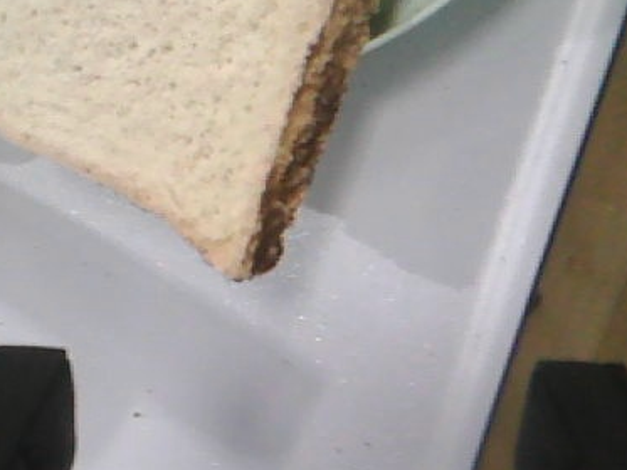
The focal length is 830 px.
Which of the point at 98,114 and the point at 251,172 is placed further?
the point at 98,114

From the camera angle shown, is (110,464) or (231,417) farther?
(110,464)

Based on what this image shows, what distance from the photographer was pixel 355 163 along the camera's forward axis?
209mm

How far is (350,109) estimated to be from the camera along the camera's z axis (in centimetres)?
20.9

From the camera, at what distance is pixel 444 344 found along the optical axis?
200mm

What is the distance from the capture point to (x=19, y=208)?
27.5cm

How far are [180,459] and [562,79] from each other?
151 millimetres

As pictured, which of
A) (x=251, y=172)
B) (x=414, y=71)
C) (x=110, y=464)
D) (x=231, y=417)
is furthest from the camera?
(x=110, y=464)

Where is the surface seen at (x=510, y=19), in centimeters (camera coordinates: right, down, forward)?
(4.4, -4.8, 18.7)

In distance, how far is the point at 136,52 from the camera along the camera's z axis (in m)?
0.20

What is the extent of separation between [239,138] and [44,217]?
11.5 centimetres

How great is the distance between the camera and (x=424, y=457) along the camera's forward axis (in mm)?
204

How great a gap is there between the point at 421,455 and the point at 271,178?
80 mm

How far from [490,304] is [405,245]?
0.03m

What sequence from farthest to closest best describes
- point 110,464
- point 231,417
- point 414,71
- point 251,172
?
point 110,464, point 231,417, point 414,71, point 251,172

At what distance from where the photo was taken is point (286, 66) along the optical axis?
0.575ft

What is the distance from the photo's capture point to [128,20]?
0.20m

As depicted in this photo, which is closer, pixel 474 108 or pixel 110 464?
pixel 474 108

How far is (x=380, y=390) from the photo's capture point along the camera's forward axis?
0.21 m

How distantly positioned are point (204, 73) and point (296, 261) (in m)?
0.06

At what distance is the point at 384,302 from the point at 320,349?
0.077ft

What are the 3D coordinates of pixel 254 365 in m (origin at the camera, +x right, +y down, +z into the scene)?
(-0.016, 0.036, 0.229)

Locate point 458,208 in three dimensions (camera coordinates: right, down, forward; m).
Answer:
(0.034, -0.006, 0.196)
